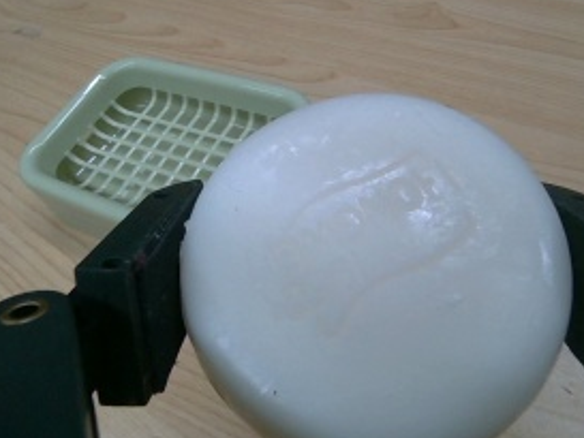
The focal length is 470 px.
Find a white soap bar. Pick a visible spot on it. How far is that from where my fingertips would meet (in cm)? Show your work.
Where the fingertips would meet: pixel (361, 221), depth ≈ 11.2 cm
White soap bar: pixel (377, 272), depth ≈ 6.9 cm
Ahead = object depth - fingertip depth = 6.9 - 11.2 = -4.3 cm
Right of the fingertips ≈ -0.1 cm
Down from the fingertips ≈ 0.5 cm
Distance = √(ahead² + right² + down²) = √((-4.3)² + (-0.1)² + 0.5²) = 4.3 cm
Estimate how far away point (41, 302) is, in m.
0.06
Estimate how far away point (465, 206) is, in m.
0.07
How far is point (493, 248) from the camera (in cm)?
7.1
